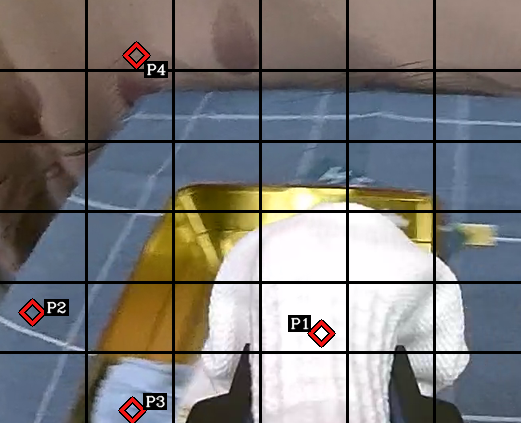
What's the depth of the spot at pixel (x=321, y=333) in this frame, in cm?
9.8 cm
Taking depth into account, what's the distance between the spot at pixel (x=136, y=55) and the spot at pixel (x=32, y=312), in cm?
29.2 cm
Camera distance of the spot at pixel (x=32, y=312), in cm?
33.7 cm
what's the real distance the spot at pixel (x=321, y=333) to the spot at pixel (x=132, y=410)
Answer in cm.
17.9 cm
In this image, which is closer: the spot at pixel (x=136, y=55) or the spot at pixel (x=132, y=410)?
the spot at pixel (x=132, y=410)
